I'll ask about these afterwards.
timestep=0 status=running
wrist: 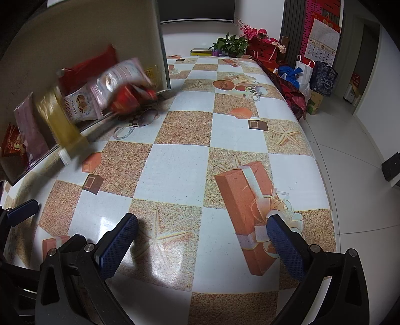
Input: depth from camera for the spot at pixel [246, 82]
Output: 265 mm
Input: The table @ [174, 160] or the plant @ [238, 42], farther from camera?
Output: the plant
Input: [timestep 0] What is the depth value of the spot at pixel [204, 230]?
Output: 108 mm
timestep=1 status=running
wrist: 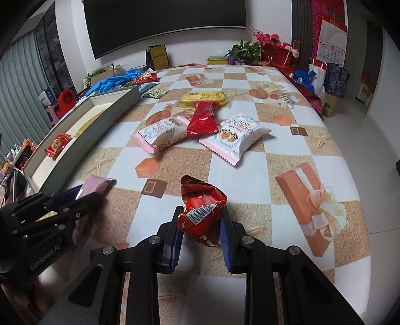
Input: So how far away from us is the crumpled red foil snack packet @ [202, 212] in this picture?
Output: 91 mm
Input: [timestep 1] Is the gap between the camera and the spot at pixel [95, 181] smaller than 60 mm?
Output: no
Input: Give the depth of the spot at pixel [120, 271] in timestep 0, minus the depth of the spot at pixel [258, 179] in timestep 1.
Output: -60 mm
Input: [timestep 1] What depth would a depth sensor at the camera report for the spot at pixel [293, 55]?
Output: 866 mm
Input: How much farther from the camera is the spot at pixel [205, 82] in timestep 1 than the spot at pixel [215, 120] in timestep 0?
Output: 135 mm
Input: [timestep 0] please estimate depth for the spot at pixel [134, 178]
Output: 134 mm
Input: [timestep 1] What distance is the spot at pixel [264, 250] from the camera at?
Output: 66 mm
